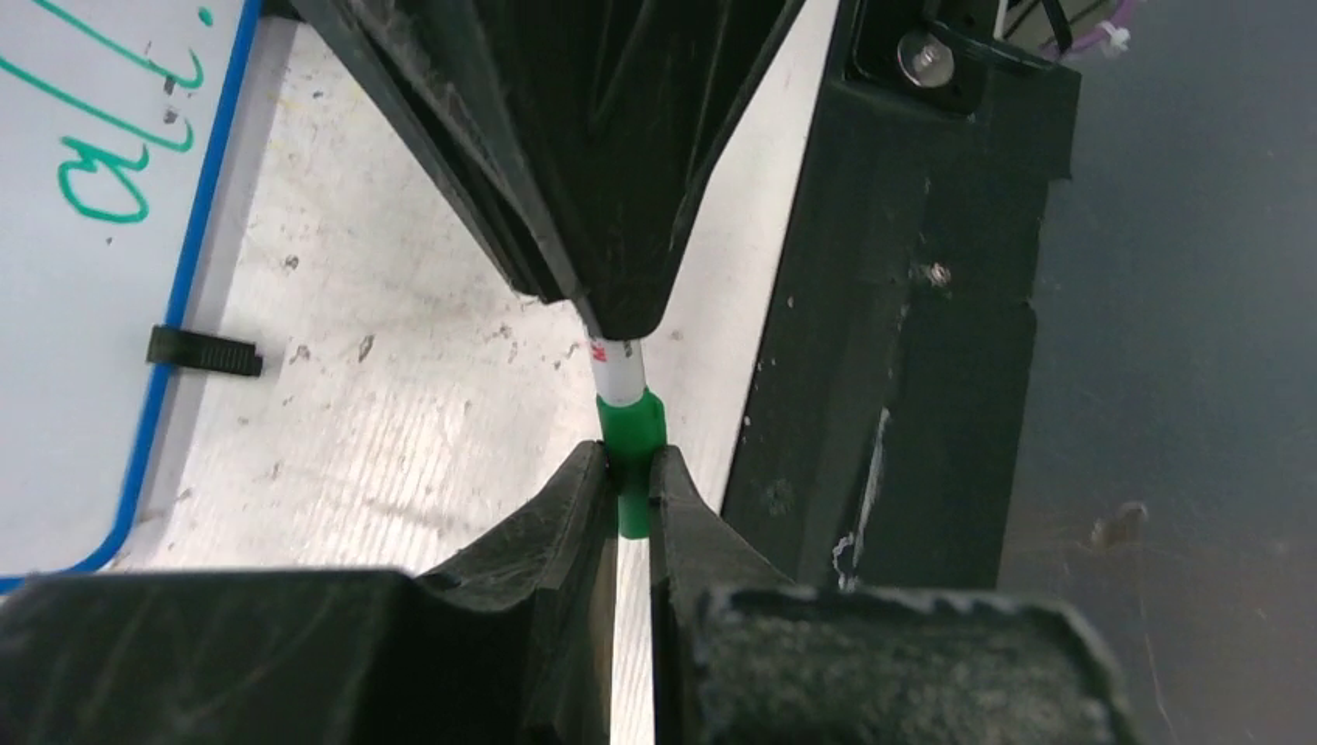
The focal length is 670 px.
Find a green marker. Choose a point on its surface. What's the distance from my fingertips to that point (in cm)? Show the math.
Where the fingertips would meet: at (631, 457), depth ≈ 14.9 cm
Green marker: at (632, 422), depth ≈ 13.3 cm
Forward = object depth - fingertip depth = 13.3 - 14.9 = -1.6 cm
Right of the fingertips ≈ 0.1 cm
Down from the fingertips ≈ -0.9 cm
Straight-line distance = sqrt(forward^2 + right^2 + down^2) = sqrt((-1.6)^2 + 0.1^2 + (-0.9)^2) = 1.8 cm
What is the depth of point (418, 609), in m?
0.036
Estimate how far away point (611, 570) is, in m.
0.110
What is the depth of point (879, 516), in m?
0.297
